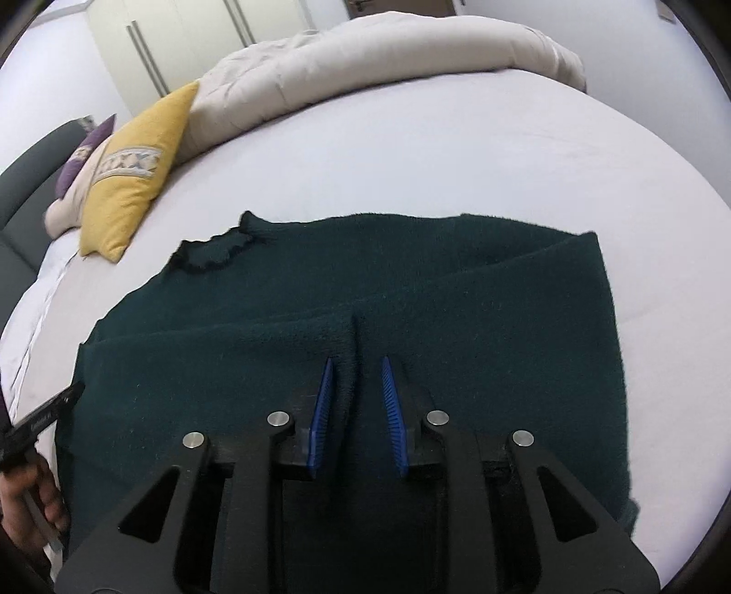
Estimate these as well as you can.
Depth-wise, point (429, 246) exceeds point (477, 282) by 1.2 inches.
Depth-wise, point (505, 188) exceeds the dark green garment located at (365, 292) by 1.3 inches.
Depth-wise, point (272, 387) exceeds point (542, 416) by 1.6 inches.
Depth-wise, point (176, 366) exceeds point (522, 392) by 2.4 inches.
